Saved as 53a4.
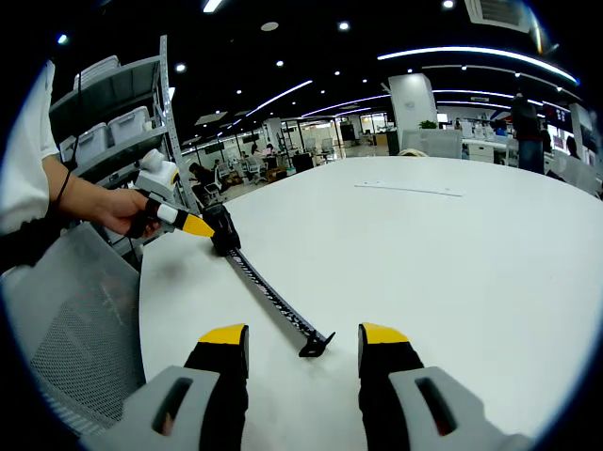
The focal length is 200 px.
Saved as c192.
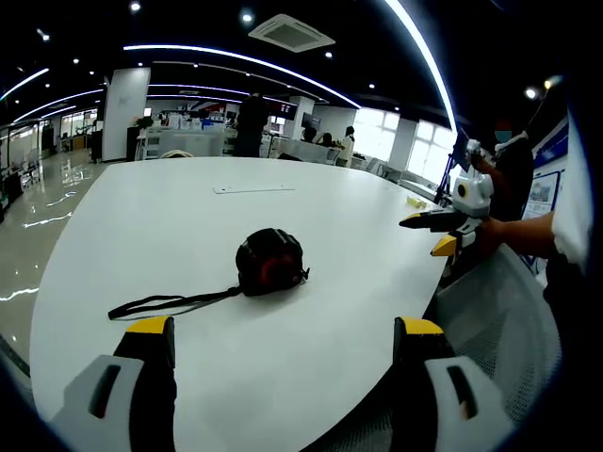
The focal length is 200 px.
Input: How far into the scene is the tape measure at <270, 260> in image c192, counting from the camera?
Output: 9.1 inches.
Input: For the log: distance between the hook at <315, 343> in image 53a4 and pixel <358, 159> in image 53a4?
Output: 42.2 inches.
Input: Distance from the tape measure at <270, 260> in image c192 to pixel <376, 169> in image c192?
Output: 232.7 inches.
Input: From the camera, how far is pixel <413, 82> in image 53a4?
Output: 135.2 inches.
